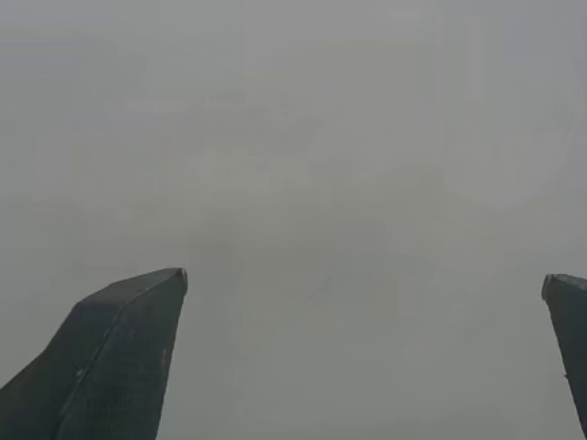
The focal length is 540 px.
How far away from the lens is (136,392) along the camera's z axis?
0.245 ft

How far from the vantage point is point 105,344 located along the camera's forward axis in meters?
0.067

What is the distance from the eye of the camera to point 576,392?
0.271 ft

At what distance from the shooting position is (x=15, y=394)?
6.1 centimetres

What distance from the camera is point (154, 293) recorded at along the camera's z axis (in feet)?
0.279

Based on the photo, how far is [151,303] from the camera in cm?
8.3

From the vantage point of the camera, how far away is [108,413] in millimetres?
67

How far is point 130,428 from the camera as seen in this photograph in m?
0.072

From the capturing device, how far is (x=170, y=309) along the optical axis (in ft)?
0.306
